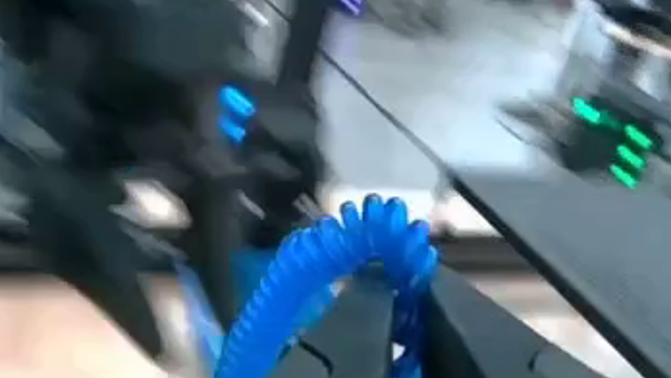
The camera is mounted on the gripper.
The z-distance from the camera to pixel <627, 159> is 328 cm.
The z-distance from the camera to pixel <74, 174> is 25 cm.
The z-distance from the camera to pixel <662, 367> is 34 cm.
